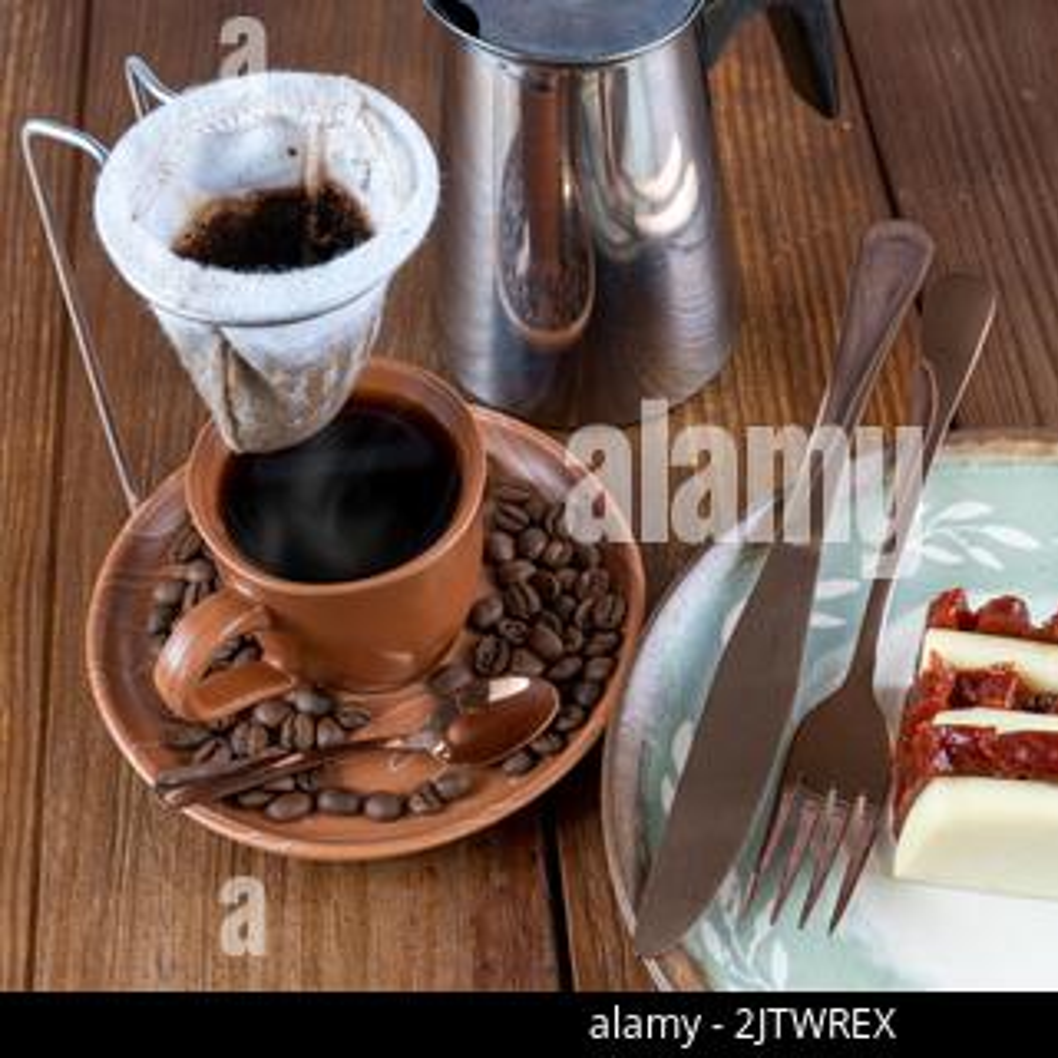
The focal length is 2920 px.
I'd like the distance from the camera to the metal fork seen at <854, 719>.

708 mm

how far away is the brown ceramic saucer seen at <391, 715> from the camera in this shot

721 mm

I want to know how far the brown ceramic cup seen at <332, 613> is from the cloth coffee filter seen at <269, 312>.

78 mm

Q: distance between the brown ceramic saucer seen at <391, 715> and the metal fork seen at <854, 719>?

114 mm

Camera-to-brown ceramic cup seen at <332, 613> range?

684 mm

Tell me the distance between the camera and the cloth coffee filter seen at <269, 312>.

646 mm

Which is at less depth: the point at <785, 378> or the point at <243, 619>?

The point at <243, 619>

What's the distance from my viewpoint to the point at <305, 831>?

691 mm

